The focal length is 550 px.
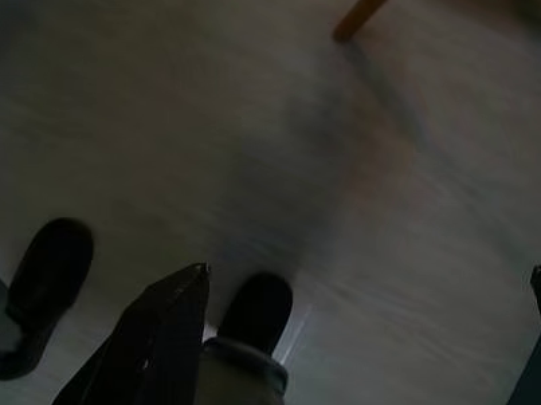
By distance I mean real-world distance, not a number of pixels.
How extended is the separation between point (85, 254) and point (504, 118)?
54.6 centimetres

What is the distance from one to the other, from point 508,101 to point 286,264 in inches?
13.86

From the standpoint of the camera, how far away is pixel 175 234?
2.225 feet

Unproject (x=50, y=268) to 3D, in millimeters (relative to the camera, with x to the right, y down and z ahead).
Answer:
(-252, 76, 653)

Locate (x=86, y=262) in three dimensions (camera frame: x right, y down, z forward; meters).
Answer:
(-0.219, 0.071, 0.674)

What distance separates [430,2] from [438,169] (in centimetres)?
21.4

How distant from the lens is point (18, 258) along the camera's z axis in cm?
68.3

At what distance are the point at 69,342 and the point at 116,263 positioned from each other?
0.110 metres

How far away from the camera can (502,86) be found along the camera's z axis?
0.670 m

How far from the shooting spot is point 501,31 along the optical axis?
2.200ft

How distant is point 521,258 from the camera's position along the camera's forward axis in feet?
2.182

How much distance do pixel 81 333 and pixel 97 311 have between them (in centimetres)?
3.2

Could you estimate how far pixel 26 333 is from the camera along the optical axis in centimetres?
65.3

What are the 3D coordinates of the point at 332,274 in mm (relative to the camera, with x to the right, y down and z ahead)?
(77, 89, 671)

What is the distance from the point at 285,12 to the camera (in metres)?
0.682

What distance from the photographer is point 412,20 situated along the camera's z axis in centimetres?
67.4

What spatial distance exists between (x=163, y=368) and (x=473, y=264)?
64.3 cm

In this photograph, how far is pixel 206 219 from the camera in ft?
2.221
